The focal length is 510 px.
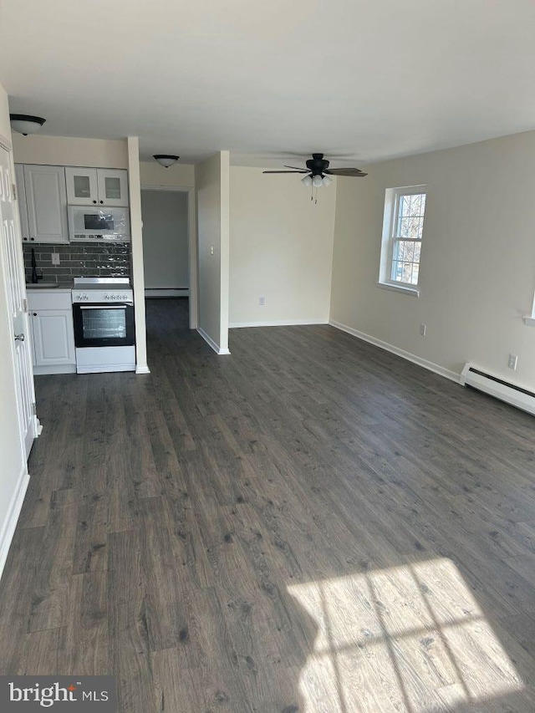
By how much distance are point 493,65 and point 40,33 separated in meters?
2.22

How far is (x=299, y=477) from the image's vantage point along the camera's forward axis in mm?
3430

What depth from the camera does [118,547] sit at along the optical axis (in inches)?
104

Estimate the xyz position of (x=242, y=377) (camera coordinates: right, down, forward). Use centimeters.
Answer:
(-28, 23, 559)

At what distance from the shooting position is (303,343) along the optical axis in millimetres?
7230

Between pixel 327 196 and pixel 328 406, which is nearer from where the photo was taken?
pixel 328 406

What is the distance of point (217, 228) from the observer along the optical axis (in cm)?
615

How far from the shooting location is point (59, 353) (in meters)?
5.43

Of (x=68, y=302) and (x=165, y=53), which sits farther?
(x=68, y=302)

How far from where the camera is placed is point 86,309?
535 centimetres

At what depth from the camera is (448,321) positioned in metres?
5.64

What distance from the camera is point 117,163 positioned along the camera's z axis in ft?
18.3

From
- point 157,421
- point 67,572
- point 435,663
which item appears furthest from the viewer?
point 157,421

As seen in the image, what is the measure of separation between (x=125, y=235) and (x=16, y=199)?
2.12 meters

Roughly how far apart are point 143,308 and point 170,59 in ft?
10.5

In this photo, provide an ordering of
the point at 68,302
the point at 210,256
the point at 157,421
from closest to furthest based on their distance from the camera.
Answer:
1. the point at 157,421
2. the point at 68,302
3. the point at 210,256

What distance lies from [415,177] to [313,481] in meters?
4.24

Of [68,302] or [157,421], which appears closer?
[157,421]

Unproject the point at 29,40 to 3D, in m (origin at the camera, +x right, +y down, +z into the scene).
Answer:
(-1.13, -1.50, 2.42)

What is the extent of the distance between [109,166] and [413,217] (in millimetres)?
3626

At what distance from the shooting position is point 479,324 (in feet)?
17.0

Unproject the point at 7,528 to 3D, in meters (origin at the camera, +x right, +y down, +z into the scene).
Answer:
(-1.33, 0.88, 2.62)

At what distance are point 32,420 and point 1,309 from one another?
1.25 meters
